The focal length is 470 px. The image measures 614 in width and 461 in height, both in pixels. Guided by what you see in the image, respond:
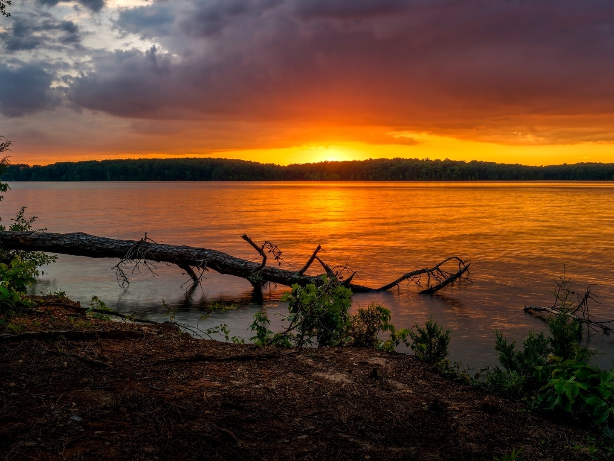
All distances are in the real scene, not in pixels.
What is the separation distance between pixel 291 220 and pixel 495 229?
1690 centimetres

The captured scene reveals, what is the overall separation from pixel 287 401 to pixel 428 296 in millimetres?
10267

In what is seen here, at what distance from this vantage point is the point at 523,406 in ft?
18.0

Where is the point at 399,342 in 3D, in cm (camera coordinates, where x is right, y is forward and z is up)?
(154, 797, -188)

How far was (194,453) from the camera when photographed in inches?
148

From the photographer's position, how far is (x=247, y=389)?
5237mm

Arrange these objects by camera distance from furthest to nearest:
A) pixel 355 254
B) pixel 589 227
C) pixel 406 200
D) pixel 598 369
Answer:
pixel 406 200 > pixel 589 227 > pixel 355 254 > pixel 598 369

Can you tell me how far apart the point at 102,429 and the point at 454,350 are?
7435 mm

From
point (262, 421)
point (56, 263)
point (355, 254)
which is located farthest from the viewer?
point (355, 254)

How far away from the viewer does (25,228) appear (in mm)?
17697

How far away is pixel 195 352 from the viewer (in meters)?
6.50

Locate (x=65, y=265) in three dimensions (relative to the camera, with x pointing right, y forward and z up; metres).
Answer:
(-9.70, 18.34, -1.39)

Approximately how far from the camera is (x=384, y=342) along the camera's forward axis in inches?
307

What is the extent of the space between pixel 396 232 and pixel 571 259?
12802 mm

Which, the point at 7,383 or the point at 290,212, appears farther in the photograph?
the point at 290,212

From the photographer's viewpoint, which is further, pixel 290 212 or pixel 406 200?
pixel 406 200

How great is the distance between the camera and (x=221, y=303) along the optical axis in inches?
518

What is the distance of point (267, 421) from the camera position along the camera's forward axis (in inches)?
176

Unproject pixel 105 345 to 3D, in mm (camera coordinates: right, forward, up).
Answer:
(-2756, 6278, -1562)

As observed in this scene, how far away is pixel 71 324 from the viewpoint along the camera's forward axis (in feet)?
22.7

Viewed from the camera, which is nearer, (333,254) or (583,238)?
(333,254)

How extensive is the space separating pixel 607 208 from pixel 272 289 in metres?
55.0

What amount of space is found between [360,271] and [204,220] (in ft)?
81.7
